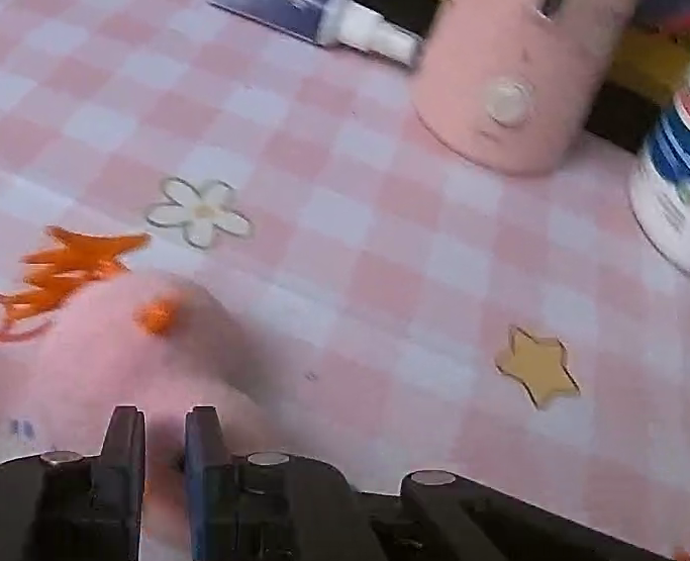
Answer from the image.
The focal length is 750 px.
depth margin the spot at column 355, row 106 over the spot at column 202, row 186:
68 mm
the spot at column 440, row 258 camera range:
311 mm
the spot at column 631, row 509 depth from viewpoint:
256 mm
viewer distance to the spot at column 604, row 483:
261 mm
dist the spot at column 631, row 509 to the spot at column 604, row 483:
15 mm
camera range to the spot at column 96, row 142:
299 mm
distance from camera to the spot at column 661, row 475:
271 mm
